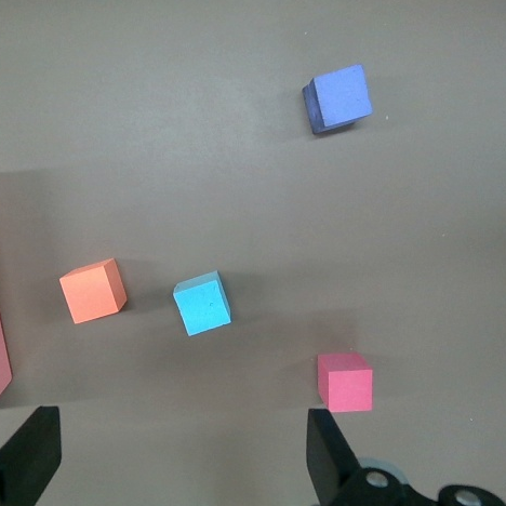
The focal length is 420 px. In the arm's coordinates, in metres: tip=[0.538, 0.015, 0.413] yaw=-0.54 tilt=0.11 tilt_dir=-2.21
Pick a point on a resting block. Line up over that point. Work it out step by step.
Resting block: pixel (336, 98)
Spot straight below the gripper: (207, 246)
Gap right in the image ≈ 0.156 m
Gap up in the image ≈ 0.180 m
Image right, in the arm's axes = (cos(yaw), sin(yaw)) = (cos(-0.54), sin(-0.54)) = (0.858, -0.514)
Image up, in the arm's axes = (-sin(yaw), cos(yaw)) = (0.514, 0.858)
Move = gap right · image right + gap up · image up = 0.156 · (0.858, -0.514) + 0.180 · (0.514, 0.858) = (0.226, 0.074) m
Target = tip + move = (0.538, 0.015) + (0.226, 0.074) = (0.764, 0.089) m
Length of the move = √(0.226² + 0.074²) = 0.238 m
Lined up to begin with (within 0.02 m)? 0.238 ≥ 0.02, so no
